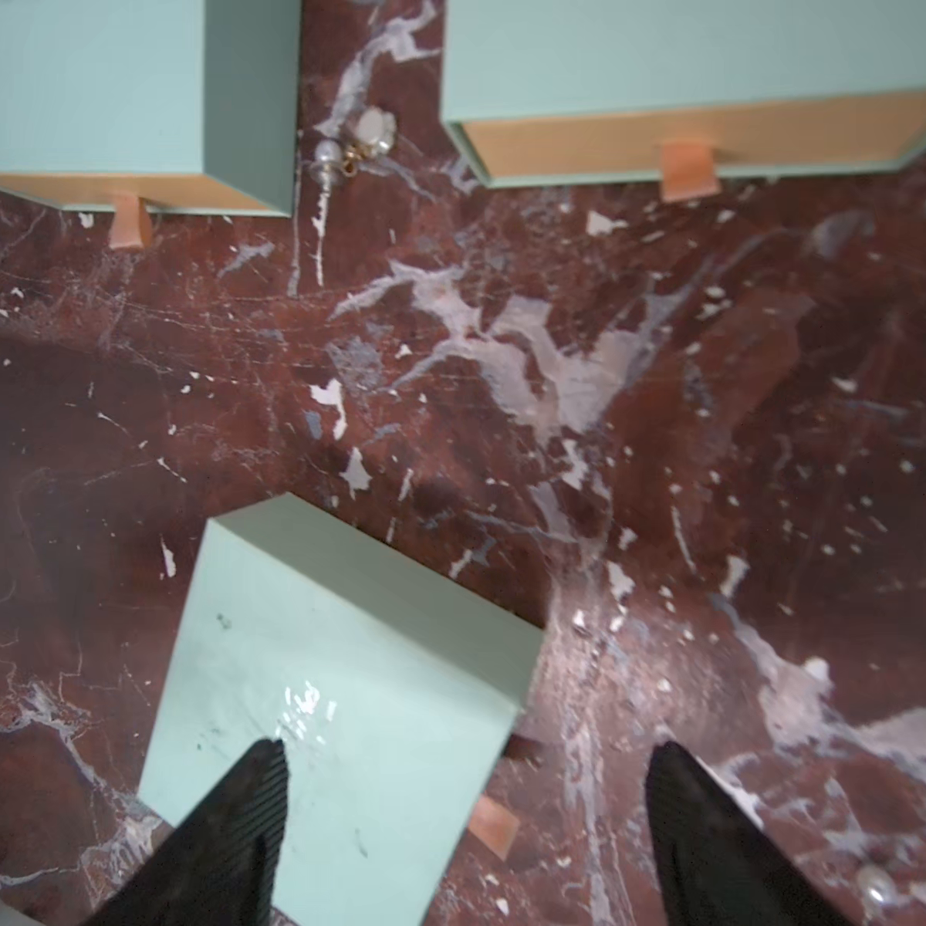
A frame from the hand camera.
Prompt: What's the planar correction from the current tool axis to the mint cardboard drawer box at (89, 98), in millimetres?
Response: You'd move 93 mm left and 106 mm up.

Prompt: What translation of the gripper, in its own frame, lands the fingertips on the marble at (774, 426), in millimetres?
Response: You'd move 75 mm right, 39 mm up and 55 mm forward.

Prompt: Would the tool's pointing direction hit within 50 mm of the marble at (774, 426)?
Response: no

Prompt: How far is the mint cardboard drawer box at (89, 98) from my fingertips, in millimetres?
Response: 167 mm in a straight line.

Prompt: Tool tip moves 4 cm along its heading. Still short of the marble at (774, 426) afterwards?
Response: yes

